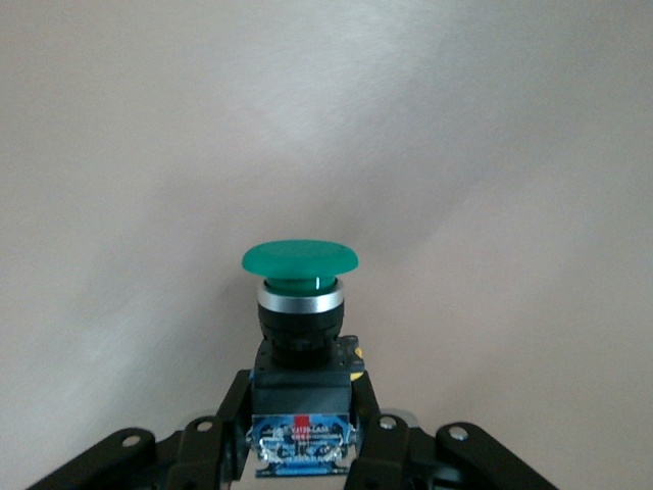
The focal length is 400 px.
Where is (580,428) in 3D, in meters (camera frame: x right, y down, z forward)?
(0.188, 0.136, 0.292)

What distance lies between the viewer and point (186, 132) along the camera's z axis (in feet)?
0.721

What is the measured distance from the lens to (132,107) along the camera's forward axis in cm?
21.4

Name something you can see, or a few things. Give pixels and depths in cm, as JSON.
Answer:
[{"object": "button", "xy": [300, 261], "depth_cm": 12.6}]

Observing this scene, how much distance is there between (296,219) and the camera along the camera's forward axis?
237 mm

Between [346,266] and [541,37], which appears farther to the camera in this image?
[541,37]

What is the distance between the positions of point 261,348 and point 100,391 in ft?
0.560

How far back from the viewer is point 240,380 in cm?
14.8

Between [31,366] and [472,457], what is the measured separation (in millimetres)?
264

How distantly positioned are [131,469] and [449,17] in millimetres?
249

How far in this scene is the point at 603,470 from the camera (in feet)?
0.996

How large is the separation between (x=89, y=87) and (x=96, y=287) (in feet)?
0.371

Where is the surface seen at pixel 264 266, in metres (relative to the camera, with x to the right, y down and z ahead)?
(-0.020, 0.006, 0.126)

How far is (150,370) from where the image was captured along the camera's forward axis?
0.250 metres

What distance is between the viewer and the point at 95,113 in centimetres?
21.3

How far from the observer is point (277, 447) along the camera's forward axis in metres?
0.132

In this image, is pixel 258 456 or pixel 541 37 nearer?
pixel 258 456

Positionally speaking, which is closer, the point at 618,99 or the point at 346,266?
the point at 346,266
